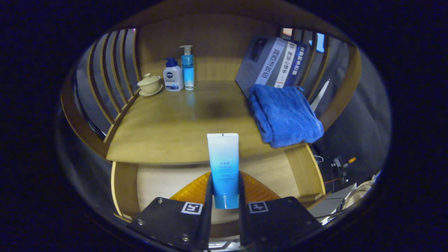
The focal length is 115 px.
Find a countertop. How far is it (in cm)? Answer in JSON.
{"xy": [182, 118], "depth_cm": 26.0}
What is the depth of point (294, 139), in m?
0.205
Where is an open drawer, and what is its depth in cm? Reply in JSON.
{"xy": [157, 178], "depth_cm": 25.8}
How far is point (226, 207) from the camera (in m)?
0.105
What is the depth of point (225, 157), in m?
0.132
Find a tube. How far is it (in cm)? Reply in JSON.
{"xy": [223, 168], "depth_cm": 12.9}
